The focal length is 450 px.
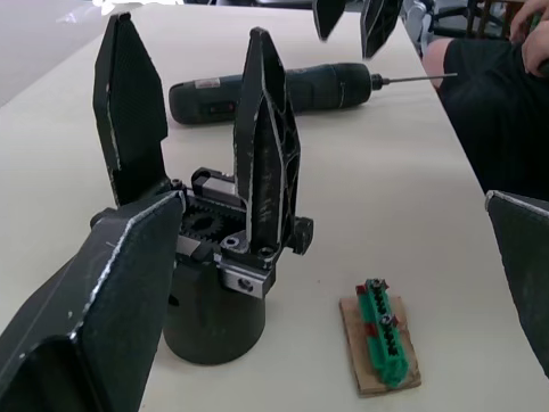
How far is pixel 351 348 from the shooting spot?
203 millimetres

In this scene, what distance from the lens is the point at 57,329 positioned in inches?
2.39

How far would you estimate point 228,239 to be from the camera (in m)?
0.169

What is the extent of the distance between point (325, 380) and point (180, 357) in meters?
0.064

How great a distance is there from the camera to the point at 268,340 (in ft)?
0.682

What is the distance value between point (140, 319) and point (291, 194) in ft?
0.292

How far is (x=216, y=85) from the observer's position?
368 mm

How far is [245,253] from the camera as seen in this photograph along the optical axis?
6.43 inches

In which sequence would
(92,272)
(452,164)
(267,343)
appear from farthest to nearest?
(452,164) > (267,343) > (92,272)

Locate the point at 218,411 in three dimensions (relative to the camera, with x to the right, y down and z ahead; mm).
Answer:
(-22, 81, 182)

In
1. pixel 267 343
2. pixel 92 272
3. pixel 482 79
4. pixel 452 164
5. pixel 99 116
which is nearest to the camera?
pixel 92 272

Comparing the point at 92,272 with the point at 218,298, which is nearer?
the point at 92,272

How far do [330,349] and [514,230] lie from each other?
0.437 feet

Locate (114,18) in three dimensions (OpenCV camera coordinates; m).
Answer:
(-0.051, -0.060, 0.143)

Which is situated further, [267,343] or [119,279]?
[267,343]

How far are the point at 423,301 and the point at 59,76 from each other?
41.2cm

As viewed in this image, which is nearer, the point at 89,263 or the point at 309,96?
the point at 89,263

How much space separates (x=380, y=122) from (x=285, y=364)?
24.8 cm

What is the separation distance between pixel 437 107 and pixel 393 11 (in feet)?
0.388

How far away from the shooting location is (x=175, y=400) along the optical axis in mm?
187

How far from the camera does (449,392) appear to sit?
186 mm

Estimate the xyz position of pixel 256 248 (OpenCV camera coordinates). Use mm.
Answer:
(-6, 15, 162)

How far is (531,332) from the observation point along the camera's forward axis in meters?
0.082
